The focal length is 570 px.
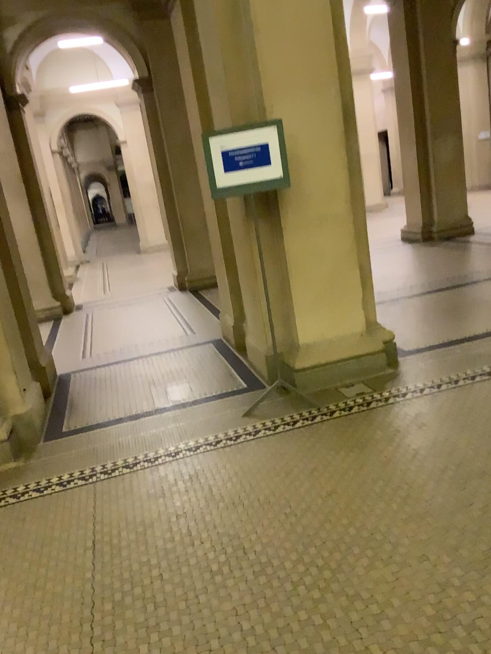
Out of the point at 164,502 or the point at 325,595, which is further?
the point at 164,502

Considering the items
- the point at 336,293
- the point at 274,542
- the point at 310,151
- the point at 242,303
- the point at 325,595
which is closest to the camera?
the point at 325,595

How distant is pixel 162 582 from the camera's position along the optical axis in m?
2.25

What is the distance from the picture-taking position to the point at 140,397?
4.30 metres

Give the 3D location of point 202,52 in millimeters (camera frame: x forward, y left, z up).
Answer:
(3965, 302, 1936)

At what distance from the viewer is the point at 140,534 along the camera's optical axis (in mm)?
2586

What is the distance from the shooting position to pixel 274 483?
284 centimetres

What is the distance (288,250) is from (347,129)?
3.03 ft

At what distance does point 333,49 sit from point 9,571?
3603 millimetres

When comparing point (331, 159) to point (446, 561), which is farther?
point (331, 159)

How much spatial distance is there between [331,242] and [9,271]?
246 centimetres

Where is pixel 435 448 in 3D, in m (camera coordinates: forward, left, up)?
(2.90, -0.97, -0.62)

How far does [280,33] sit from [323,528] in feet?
9.68

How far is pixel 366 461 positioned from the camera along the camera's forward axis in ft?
9.52

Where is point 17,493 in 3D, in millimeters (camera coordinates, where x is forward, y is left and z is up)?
(3136, 1255, -921)

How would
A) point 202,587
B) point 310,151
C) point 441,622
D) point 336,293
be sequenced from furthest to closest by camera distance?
1. point 336,293
2. point 310,151
3. point 202,587
4. point 441,622

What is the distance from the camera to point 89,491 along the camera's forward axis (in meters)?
3.05

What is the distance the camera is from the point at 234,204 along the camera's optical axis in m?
3.86

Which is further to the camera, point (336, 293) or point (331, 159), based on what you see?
point (336, 293)

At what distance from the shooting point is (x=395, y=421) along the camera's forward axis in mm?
3294

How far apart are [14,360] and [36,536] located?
5.05 feet

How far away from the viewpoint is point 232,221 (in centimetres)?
400

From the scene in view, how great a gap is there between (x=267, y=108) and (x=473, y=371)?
7.27 feet
